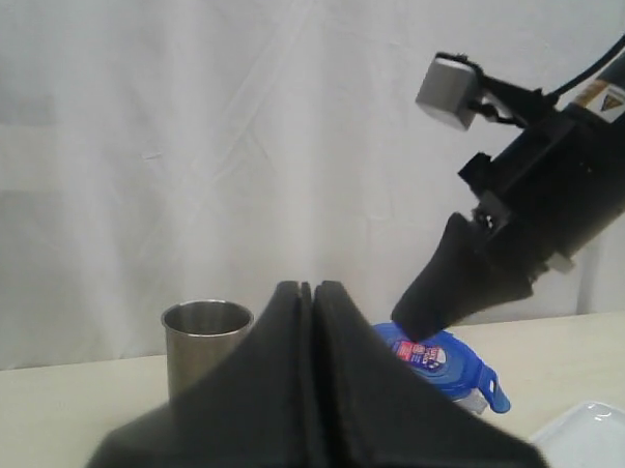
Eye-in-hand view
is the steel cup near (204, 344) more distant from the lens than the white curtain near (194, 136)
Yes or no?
No.
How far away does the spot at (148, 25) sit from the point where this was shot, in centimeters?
52.4 centimeters.
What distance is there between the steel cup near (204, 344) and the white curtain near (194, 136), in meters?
0.254 meters.
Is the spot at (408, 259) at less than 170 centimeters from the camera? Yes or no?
Yes.
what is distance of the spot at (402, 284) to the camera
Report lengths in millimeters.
719 millimeters.
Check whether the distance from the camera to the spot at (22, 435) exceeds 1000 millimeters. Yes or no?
No.
